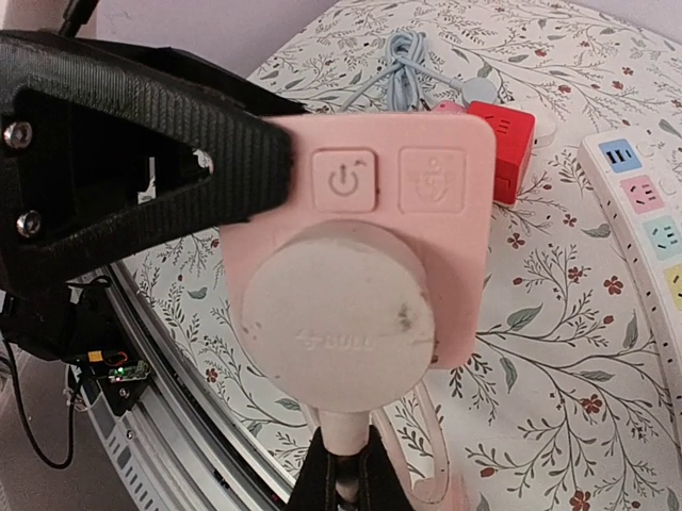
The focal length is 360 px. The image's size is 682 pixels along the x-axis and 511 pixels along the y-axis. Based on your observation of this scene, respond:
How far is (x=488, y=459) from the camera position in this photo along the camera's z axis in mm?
217

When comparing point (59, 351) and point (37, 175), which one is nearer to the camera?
point (37, 175)

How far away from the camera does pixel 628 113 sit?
29.0 cm

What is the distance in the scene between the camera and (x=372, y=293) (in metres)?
0.06

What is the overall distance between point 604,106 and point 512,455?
14.09 inches

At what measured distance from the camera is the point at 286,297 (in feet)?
0.21

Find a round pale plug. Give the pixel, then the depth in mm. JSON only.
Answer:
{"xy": [336, 319], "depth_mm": 63}

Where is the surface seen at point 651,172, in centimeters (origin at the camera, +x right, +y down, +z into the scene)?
(26.7, -7.0, 23.0)

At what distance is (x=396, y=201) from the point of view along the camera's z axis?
0.229 ft

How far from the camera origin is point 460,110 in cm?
33.6

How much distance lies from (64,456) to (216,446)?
0.27 m

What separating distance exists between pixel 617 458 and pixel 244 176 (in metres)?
0.30

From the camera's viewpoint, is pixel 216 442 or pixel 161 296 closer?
pixel 216 442

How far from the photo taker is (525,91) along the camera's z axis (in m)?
0.34

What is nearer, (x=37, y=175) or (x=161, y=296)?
(x=37, y=175)

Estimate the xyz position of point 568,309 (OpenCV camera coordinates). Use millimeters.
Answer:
(176, 43, 243)

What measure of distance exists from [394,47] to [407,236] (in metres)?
0.45

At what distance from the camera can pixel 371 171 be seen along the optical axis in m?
0.07
